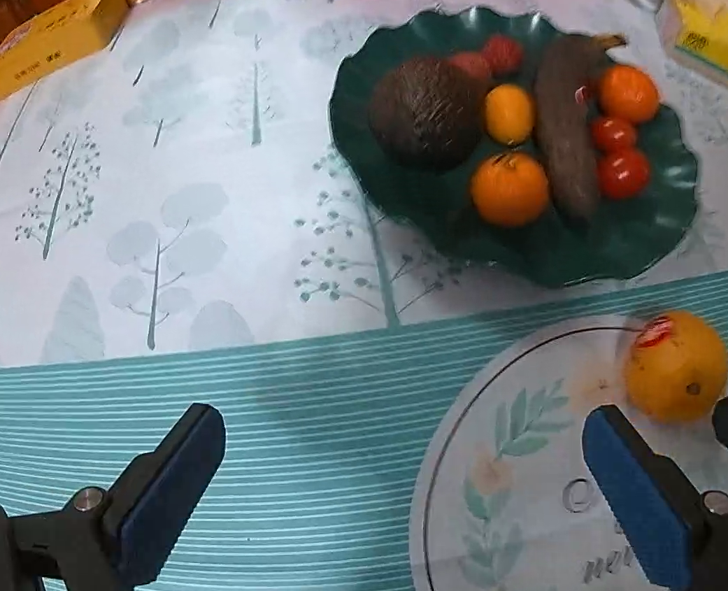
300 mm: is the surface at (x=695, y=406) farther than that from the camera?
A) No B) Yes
A) No
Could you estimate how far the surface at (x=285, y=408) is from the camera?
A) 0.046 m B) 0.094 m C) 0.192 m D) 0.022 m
C) 0.192 m
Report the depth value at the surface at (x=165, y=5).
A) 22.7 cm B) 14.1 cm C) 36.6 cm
C) 36.6 cm
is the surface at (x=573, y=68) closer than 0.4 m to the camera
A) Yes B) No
A) Yes
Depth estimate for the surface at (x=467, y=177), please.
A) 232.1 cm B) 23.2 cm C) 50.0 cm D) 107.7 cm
B) 23.2 cm
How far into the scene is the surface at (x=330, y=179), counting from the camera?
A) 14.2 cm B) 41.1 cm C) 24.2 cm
C) 24.2 cm
